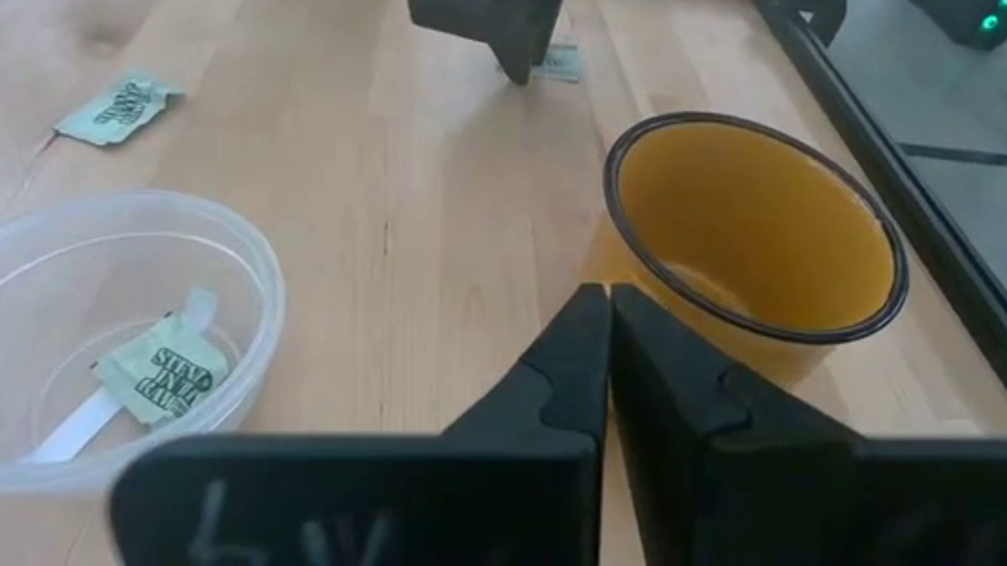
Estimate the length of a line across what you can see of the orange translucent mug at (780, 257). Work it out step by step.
Physical size ≈ 10.5 cm
Edge pixels: (606, 163), (892, 318)
Apparent size = √((892 − 606)² + (318 − 163)²) = 325 px
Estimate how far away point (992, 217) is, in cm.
207.4
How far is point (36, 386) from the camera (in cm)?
21.6
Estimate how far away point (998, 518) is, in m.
0.04
